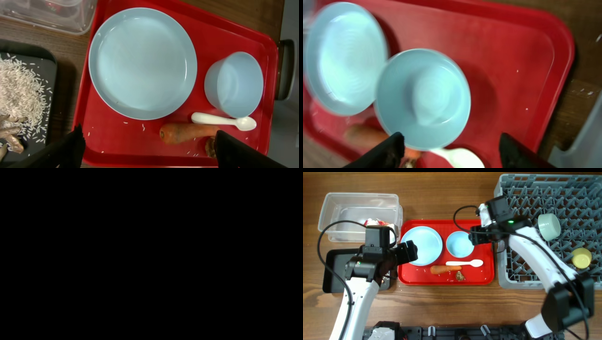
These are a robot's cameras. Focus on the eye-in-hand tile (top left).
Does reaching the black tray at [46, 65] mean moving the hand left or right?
Left.

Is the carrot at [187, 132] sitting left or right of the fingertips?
Right.

